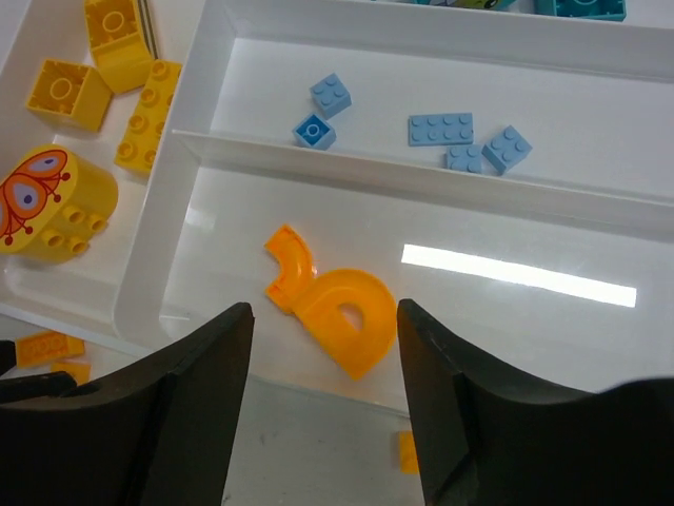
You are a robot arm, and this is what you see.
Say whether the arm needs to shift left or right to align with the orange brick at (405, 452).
right

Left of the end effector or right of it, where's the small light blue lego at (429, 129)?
right

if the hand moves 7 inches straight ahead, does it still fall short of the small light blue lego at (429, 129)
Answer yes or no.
no

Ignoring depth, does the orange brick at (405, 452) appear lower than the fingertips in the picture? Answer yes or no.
yes

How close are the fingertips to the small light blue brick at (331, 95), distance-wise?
about 12.3 centimetres

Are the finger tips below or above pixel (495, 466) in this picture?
above

